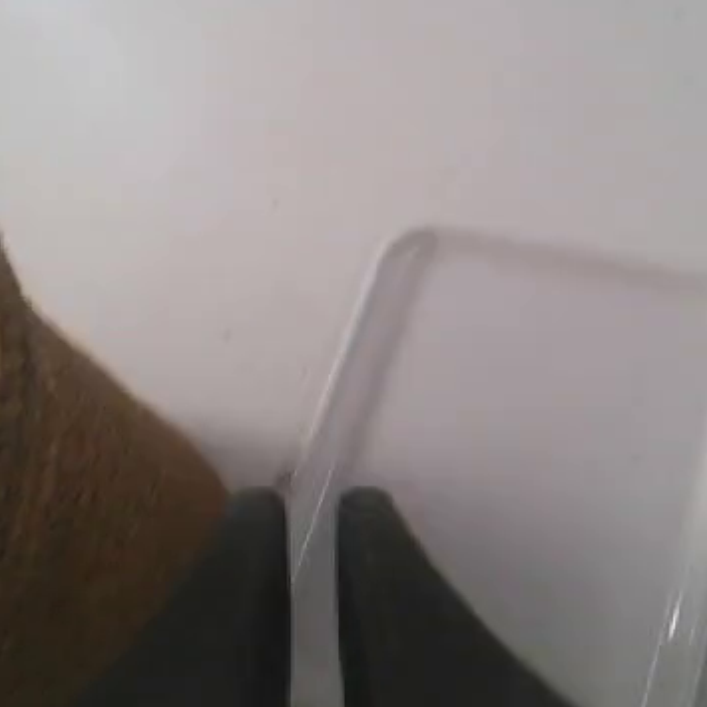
Work out how far left or right the tray at (x=556, y=441) is from the claw. (in millimeters) Use a full sentence. Measured sideways from the fingers, the position of the tray at (x=556, y=441) is 130mm to the right.
Report the distance the tray at (x=556, y=441) lies ahead of the fingertips along the gripper's heading. (in millimeters) Use a full sentence. Only counting the approach direction, the tray at (x=556, y=441) is forward of the fingertip plane by 319mm.
